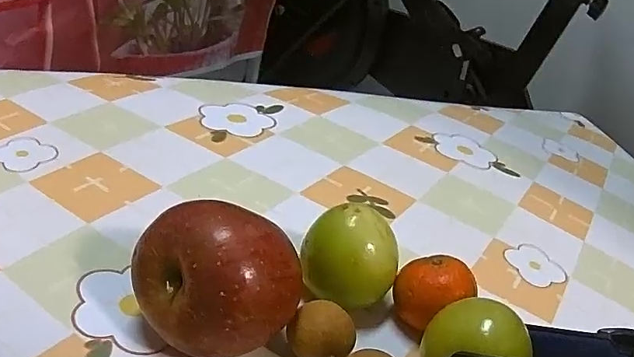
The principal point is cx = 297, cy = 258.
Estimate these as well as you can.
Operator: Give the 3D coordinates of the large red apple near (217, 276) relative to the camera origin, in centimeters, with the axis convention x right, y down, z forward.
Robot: (-2.2, 0.8, 20.2)
